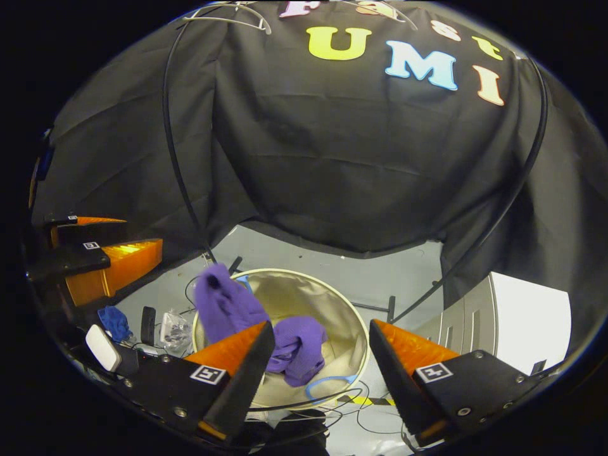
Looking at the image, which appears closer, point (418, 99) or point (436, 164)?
point (418, 99)

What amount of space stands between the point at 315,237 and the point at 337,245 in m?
0.153

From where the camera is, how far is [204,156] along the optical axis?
2.997 ft

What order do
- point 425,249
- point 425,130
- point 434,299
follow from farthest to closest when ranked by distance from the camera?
point 425,249 → point 434,299 → point 425,130

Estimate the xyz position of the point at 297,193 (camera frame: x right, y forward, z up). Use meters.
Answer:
(-0.037, 1.079, 0.211)

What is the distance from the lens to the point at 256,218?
131.1 cm

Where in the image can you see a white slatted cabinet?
(504,316)

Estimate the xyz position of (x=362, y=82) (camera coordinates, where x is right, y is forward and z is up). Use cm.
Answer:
(23.5, 64.0, 72.7)

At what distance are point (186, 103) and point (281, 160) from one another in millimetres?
606

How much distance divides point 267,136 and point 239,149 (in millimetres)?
174

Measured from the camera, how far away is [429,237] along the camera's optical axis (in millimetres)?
1123

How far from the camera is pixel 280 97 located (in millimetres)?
740

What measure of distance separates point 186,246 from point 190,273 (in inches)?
7.75

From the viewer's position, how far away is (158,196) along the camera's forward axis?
78.4 cm

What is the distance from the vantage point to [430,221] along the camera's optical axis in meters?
1.044

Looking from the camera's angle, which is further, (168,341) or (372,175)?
(372,175)

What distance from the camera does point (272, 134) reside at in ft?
2.893

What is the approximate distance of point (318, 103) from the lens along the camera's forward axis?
0.744m
